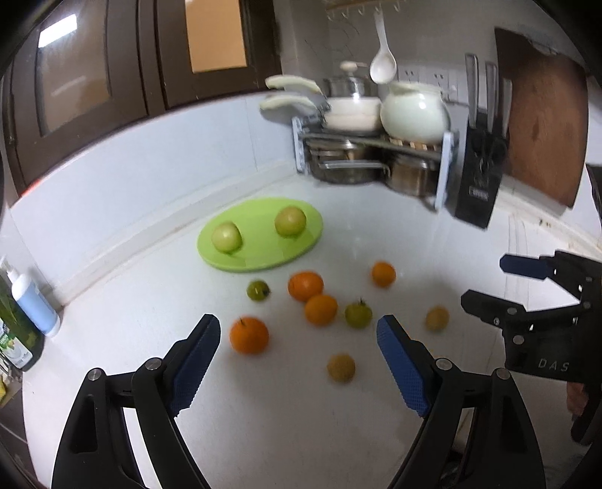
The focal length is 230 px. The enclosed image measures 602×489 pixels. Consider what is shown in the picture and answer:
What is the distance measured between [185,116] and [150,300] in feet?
1.215

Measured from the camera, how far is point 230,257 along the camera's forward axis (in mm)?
353

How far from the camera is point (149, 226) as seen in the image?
0.416 meters

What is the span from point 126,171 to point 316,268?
40.9cm

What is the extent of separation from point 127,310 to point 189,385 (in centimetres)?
32.1

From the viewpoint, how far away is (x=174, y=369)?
2.61 inches

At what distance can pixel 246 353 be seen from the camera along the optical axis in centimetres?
21.8

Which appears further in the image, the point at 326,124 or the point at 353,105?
the point at 326,124

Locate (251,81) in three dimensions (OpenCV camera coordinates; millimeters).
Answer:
(-129, -476, 497)

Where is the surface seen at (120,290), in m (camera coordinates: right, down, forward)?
(-0.325, 0.064, 0.328)

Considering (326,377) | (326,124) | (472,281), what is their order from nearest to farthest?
(326,377) → (472,281) → (326,124)

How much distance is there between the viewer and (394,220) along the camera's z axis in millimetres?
414

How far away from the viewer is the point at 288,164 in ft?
2.042

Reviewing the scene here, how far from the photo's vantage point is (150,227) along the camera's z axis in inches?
16.44

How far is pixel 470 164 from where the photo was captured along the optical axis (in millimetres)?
328

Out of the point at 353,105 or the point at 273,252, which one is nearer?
the point at 273,252

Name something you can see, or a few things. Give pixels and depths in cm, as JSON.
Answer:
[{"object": "dull yellow fruit", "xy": [341, 368], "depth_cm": 19.0}, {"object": "white table", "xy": [286, 425], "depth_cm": 16.7}, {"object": "lime green plate", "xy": [260, 260], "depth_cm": 33.9}, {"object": "pot rack", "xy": [446, 168], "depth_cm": 34.7}, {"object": "knife block", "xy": [482, 177], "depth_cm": 32.1}, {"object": "hanging ladle", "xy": [383, 68], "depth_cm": 38.9}]

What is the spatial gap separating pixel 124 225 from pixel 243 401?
420 mm
